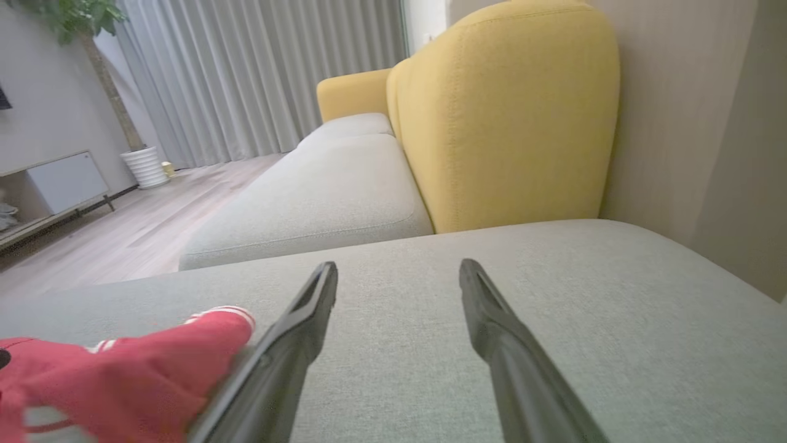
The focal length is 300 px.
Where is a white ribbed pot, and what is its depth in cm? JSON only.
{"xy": [143, 162], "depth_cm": 287.9}
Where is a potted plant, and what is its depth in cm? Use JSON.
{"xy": [77, 19], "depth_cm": 229.9}
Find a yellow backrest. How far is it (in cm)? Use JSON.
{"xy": [504, 91], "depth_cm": 46.2}
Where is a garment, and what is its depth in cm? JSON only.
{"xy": [160, 365], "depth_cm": 20.6}
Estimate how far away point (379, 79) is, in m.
2.555
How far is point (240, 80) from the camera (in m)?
3.306
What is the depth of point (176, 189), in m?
2.742
